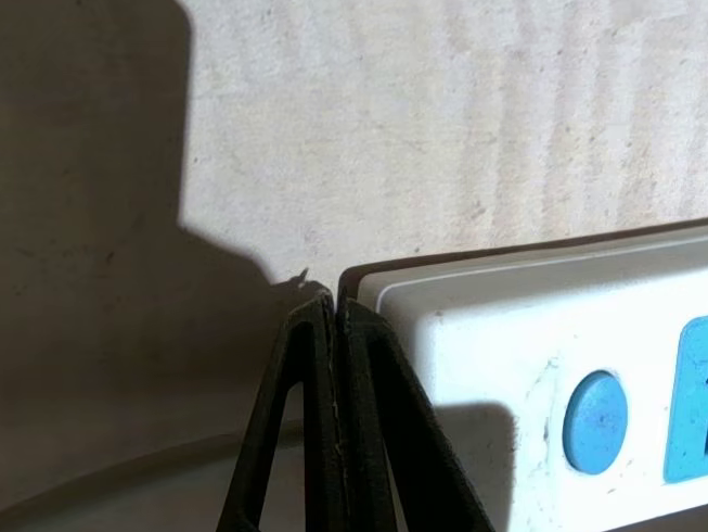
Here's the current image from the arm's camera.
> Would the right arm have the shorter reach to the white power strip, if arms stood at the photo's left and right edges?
Yes.
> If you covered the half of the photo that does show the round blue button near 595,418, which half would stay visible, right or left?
Left.
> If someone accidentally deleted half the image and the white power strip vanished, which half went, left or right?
Right.
